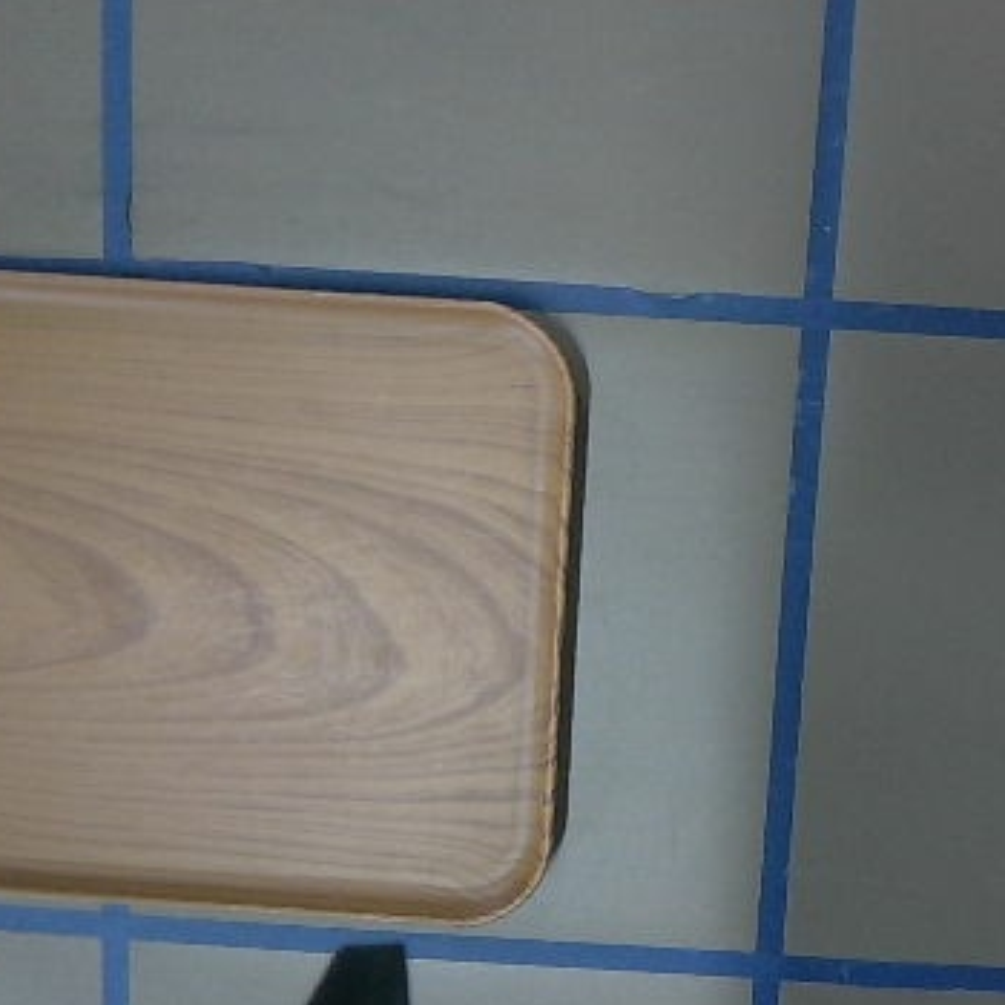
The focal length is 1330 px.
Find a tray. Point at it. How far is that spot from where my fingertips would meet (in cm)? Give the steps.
Where the fingertips would meet: pixel (805, 973), depth: about 16.0 cm
Tray: pixel (173, 578), depth: about 48.1 cm
Forward = object depth - fingertip depth = 48.1 - 16.0 = 32.1 cm
Right of the fingertips: about -20.3 cm
Down from the fingertips: about -2.8 cm
Distance = sqrt(forward^2 + right^2 + down^2) = sqrt(32.1^2 + (-20.3)^2 + (-2.8)^2) = 38.1 cm
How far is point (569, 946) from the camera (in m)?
0.50
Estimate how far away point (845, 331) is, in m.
0.47
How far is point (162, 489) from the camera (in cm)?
47.7
